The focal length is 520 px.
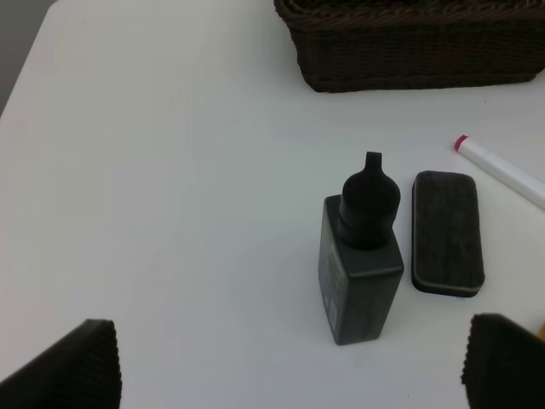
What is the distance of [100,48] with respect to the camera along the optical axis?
0.587 metres

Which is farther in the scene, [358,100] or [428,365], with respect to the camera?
[358,100]

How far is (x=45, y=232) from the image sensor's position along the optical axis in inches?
17.48

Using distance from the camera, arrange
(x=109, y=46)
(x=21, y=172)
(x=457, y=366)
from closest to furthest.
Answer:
(x=457, y=366) → (x=21, y=172) → (x=109, y=46)

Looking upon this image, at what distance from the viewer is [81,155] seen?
0.494 metres

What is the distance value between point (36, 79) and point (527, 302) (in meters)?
0.516

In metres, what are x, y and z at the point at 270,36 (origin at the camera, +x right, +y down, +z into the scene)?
(-0.001, -0.189, 0.593)

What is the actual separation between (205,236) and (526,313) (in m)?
0.256

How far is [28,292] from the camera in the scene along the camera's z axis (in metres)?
0.411

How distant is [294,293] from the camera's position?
0.405 meters

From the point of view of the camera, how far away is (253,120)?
515 millimetres

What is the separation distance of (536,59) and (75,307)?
0.472 meters

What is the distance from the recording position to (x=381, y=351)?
1.232 feet

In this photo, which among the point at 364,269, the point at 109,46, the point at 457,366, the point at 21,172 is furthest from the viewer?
the point at 109,46

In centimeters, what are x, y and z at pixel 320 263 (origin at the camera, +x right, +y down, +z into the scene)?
(3.6, 4.5, 38.4)

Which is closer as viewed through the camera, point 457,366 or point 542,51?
point 457,366

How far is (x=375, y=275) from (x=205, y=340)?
15.2 centimetres

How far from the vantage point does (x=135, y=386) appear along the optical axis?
36.6 cm

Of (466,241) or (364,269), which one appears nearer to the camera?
(364,269)

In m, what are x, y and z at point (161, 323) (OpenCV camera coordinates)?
(-0.083, 0.091, 0.393)

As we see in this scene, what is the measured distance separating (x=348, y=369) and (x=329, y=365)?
14 millimetres

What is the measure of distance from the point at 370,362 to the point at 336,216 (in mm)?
120

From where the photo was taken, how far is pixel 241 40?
1.937ft
